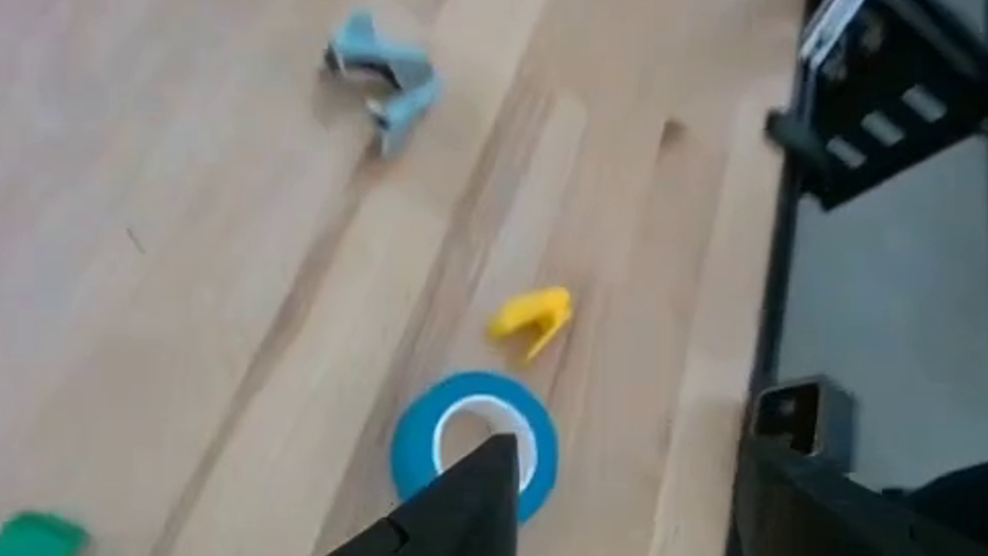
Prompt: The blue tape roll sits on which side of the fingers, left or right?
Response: left

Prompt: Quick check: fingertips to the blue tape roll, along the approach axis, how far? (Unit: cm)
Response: 14.0 centimetres

